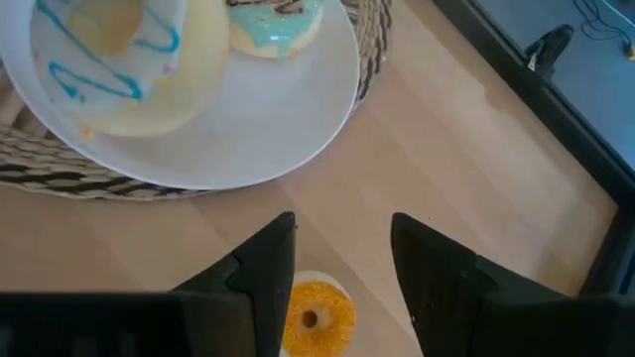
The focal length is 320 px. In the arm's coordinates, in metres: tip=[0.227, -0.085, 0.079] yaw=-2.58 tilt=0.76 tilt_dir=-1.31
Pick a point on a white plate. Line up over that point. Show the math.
White plate: at (272, 119)
Going straight down, the gripper lands at: (293, 261)
Error right in the image ≈ -0.019 m
Error up in the image ≈ 0.086 m
Image right, in the arm's axes = (cos(yaw), sin(yaw)) = (cos(-2.58), sin(-2.58)) = (-0.846, -0.533)
Image up, in the arm's axes = (-sin(yaw), cos(yaw)) = (0.533, -0.846)
Move = error right · image right + error up · image up = -0.019 · (-0.846, -0.533) + 0.086 · (0.533, -0.846) = (0.062, -0.063) m
Target = tip + move = (0.227, -0.085) + (0.062, -0.063) = (0.289, -0.148) m
Distance to move = √(0.062² + (-0.063)²) = 0.088 m
Lined up already (within 0.02 m)? 0.088 ≥ 0.02, so no
